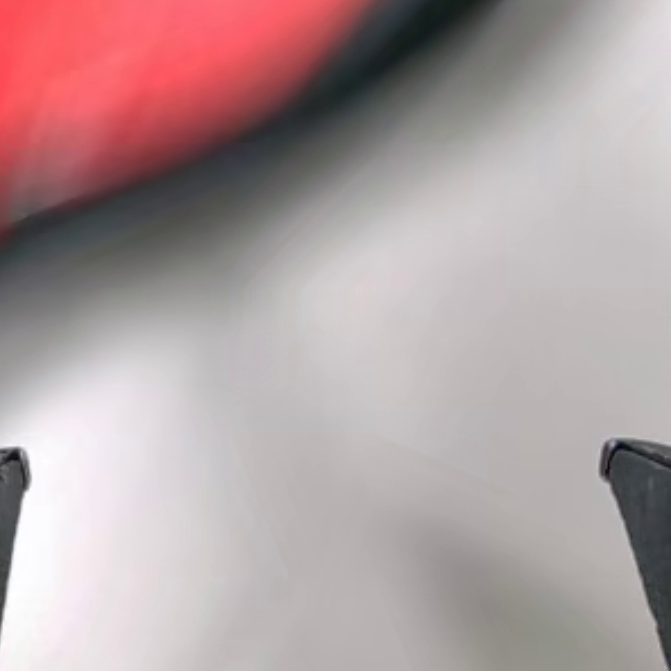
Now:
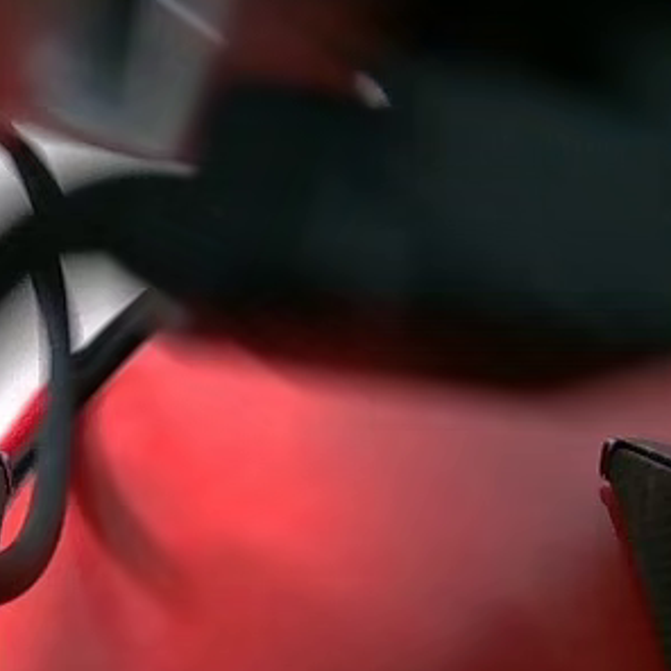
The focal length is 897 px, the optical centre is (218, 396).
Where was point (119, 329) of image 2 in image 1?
out of view
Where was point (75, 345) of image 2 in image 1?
out of view
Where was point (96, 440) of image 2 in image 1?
out of view
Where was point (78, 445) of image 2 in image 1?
out of view
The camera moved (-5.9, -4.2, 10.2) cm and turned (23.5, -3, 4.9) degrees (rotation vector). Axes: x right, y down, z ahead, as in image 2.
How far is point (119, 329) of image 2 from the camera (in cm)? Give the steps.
Same point in image 1: out of view, so can't triangulate
Estimated depth ≈ 12.6 cm
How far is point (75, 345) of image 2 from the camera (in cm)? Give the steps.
Same point in image 1: out of view, so can't triangulate
Estimated depth ≈ 13.3 cm
